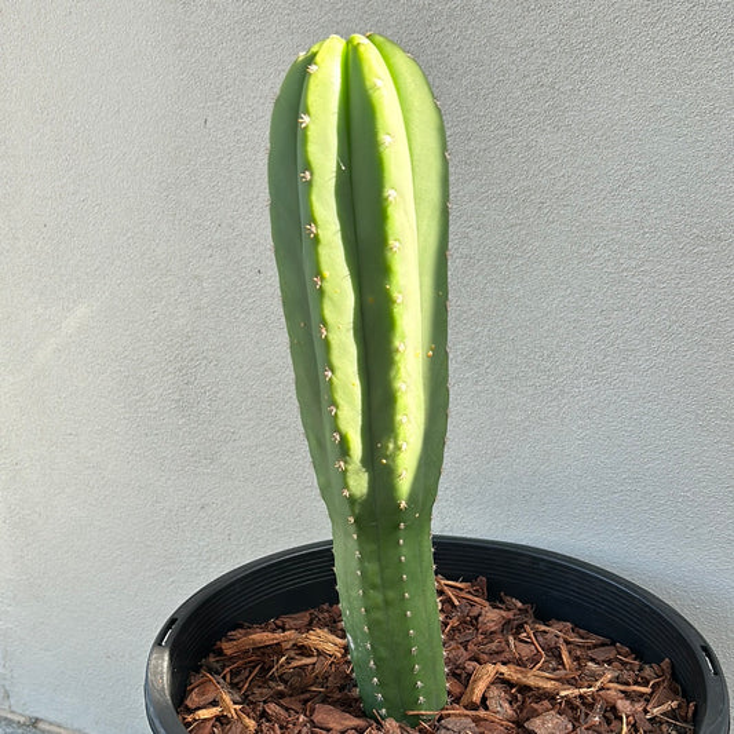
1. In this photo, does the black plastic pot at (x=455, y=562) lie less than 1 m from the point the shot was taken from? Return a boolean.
true
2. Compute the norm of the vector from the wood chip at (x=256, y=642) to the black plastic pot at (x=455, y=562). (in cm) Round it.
13
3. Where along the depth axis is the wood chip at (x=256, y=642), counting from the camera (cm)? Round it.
70
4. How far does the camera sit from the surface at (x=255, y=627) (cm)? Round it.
72
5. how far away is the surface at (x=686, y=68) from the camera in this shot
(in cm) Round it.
67
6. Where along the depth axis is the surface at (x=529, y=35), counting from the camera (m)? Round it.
0.70
